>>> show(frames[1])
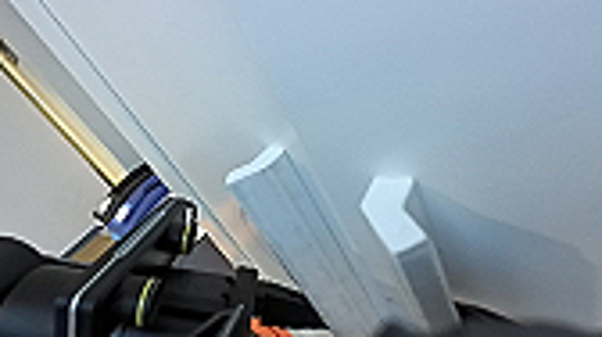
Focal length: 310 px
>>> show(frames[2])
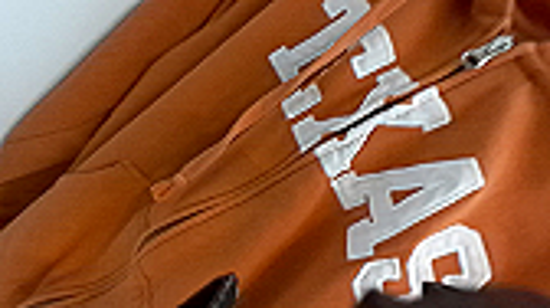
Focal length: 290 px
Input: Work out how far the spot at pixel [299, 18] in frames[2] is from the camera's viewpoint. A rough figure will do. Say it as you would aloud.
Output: twenty-seven centimetres
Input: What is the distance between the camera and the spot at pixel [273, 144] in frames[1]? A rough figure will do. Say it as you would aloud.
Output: sixteen centimetres
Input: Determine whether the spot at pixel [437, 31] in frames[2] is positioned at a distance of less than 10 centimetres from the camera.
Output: no
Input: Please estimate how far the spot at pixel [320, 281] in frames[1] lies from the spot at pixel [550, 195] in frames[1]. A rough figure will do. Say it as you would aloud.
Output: twelve centimetres
